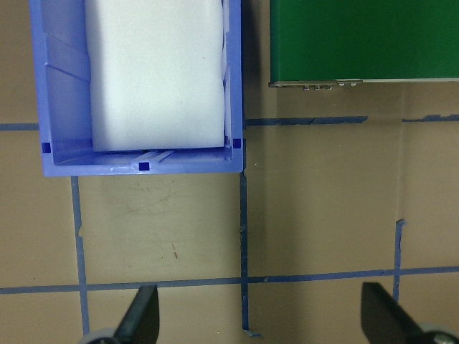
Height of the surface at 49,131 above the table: 13.7 cm
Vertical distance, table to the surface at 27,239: 0.0 cm
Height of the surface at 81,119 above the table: 6.4 cm
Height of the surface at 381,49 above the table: 7.0 cm
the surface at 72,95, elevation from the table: 8.4 cm
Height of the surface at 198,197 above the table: 0.0 cm
